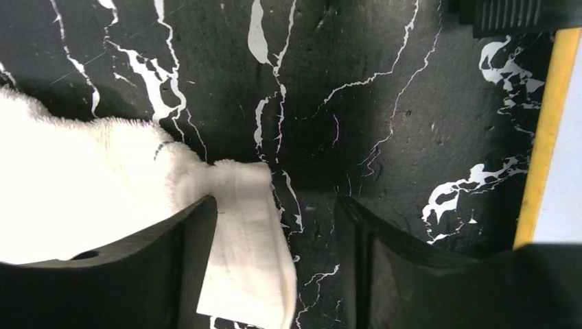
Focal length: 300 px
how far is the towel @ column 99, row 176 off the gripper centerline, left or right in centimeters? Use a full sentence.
Measured sideways from the fingers, the position of the towel is 9.6 centimeters left.
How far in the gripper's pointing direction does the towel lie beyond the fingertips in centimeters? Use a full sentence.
The axial distance from the jaws to the towel is 1.9 centimeters.
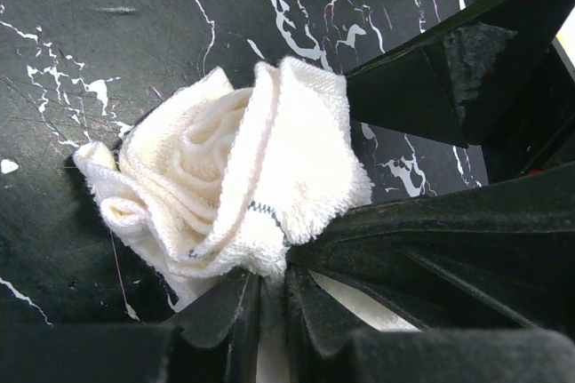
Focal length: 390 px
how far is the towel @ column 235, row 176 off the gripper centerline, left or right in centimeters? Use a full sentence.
Measured sideways from the fingers, the position of the towel is 0.9 centimeters left.
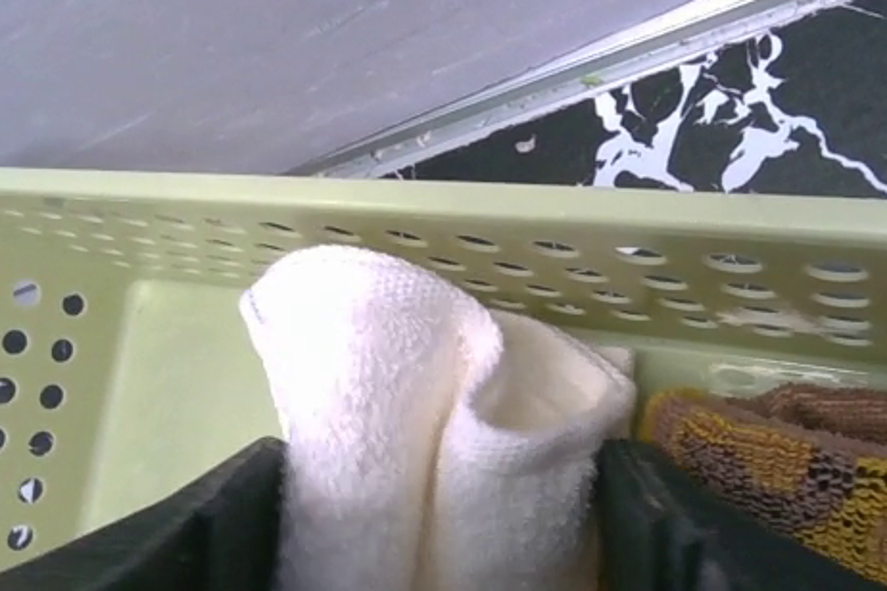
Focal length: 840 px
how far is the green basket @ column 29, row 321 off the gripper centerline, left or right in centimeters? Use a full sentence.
Measured sideways from the fingers, the position of the green basket is 12.8 centimeters left.
